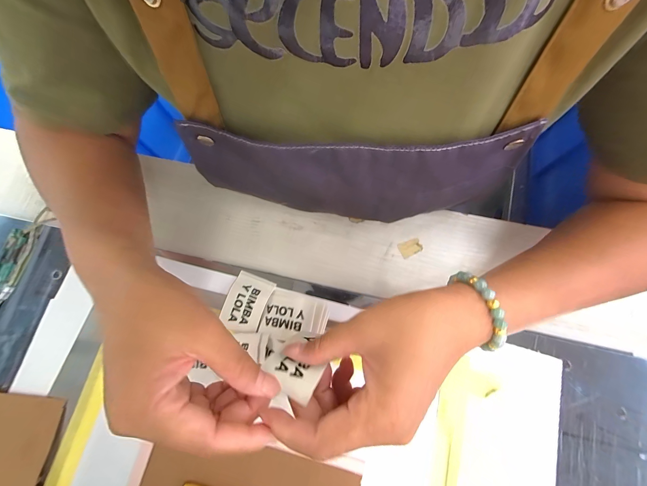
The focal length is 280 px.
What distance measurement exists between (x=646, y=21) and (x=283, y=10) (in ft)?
0.61

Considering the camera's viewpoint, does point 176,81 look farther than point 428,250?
No

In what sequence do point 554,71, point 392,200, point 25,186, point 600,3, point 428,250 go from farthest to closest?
point 25,186 → point 428,250 → point 392,200 → point 554,71 → point 600,3

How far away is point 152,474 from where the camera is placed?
254 mm

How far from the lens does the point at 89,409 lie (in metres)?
0.27

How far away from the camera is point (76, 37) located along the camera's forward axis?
204mm

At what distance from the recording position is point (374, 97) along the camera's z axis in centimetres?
17.3

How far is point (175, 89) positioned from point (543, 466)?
0.41 m

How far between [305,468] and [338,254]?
0.660 feet

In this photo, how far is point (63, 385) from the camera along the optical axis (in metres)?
0.28

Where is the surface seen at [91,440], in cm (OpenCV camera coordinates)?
(-21.9, 18.7, 26.3)

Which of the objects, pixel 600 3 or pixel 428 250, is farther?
pixel 428 250

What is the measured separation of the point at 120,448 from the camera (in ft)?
0.85

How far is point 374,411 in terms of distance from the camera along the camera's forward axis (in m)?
0.14

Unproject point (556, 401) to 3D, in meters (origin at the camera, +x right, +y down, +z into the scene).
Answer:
(0.209, 0.142, 0.248)

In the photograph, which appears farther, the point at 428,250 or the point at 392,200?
the point at 428,250

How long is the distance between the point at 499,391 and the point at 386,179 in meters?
0.22

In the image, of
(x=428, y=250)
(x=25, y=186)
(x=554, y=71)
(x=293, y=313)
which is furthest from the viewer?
(x=25, y=186)

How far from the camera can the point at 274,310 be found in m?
0.27

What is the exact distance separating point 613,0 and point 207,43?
0.21m

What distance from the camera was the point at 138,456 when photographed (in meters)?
0.26

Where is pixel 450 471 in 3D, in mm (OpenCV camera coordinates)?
(110, 198, 240)
